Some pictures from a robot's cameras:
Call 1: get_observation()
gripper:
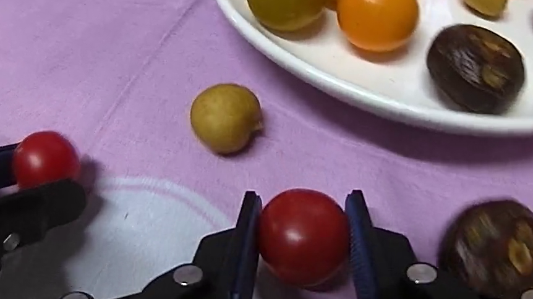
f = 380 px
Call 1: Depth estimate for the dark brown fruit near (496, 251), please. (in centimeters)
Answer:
10.1
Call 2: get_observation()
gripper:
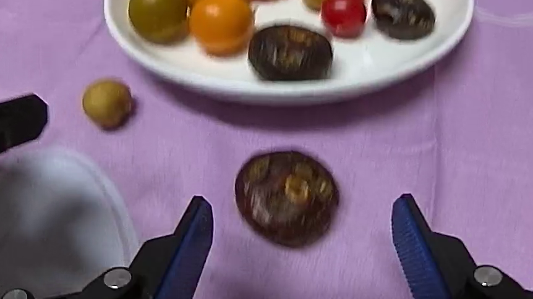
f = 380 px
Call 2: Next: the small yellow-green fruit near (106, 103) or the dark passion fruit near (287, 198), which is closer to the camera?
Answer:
dark passion fruit
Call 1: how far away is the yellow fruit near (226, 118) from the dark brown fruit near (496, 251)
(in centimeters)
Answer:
10.4
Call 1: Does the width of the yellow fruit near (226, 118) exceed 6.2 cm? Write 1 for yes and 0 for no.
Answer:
0
